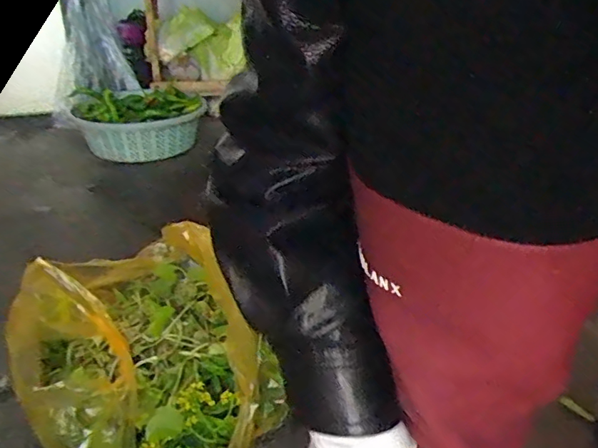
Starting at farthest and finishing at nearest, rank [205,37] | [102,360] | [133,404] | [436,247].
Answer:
[205,37] > [102,360] > [133,404] > [436,247]

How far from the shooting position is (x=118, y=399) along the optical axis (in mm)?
470

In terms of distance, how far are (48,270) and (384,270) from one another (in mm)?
424

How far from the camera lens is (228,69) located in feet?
5.197

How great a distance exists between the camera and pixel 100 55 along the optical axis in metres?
1.300

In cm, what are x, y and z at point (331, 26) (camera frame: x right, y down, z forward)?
(1.4, -8.6, 22.9)

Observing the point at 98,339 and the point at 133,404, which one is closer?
the point at 133,404

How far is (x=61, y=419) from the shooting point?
1.444 feet

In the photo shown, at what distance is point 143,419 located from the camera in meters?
0.492

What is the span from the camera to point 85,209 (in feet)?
3.659

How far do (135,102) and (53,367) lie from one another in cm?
82.7

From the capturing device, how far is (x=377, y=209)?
0.792ft

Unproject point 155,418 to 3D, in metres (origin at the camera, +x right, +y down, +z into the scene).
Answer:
(-0.133, 0.180, 0.485)

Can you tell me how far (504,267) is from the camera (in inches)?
8.19

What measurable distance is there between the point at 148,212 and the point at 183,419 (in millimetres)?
827

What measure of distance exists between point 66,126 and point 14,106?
0.486 feet

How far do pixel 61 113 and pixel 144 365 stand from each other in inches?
39.46

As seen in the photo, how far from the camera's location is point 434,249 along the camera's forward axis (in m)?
0.223

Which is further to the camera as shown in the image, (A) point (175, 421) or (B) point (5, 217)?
(B) point (5, 217)

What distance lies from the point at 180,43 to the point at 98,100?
46.0 cm

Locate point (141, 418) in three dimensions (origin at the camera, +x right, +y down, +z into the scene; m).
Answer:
(-0.148, 0.183, 0.492)

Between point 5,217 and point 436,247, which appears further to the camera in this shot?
point 5,217

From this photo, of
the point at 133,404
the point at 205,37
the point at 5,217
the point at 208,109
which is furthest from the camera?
the point at 205,37
